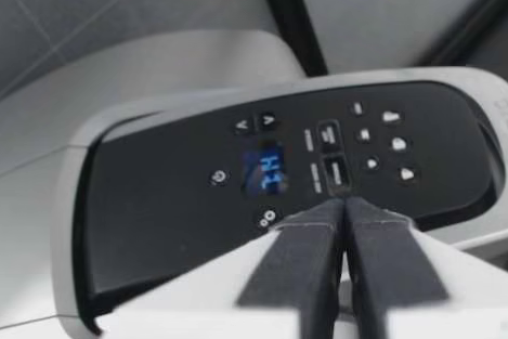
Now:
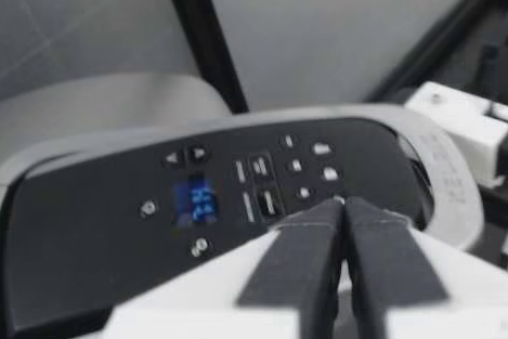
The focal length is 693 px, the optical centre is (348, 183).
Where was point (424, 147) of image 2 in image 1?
[497, 115]
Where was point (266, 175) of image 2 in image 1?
[335, 145]
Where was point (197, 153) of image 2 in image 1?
[267, 120]
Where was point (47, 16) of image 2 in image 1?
out of view
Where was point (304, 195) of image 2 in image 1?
[372, 167]
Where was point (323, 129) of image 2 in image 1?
[393, 94]
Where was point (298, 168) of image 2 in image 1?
[366, 138]
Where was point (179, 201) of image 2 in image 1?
[248, 170]
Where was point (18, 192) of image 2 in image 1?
[97, 155]
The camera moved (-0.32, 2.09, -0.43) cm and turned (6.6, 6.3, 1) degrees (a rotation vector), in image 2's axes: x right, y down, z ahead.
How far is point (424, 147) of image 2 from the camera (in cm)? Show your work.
In image 1: (497, 115)
Lens distortion: small
Corrected for the turn = (497, 115) rotated by (-6.6, -6.3, -1) degrees = (418, 194)
Parallax in y = 194 - 147 = 47 px
Pixels from centre = 194 - 183 = 11 px
Depth = (focal length · move down - pixels from centre · move ahead) / parallax = (693 · 2.09 - 11 · (-0.43)) / 47 = (1448.37 - (-4.73)) / 47 = 1453.1 / 47 = 30.9 cm
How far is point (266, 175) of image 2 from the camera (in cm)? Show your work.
In image 1: (335, 145)
Lens distortion: small
Corrected for the turn = (335, 145) rotated by (-6.6, -6.3, -1) degrees = (258, 226)
Parallax in y = 226 - 175 = 51 px
Pixels from centre = 226 - 183 = 43 px
Depth = (focal length · move down - pixels from centre · move ahead) / parallax = (693 · 2.09 - 43 · (-0.43)) / 51 = (1448.37 - (-18.49)) / 51 = 1466.86 / 51 = 28.8 cm
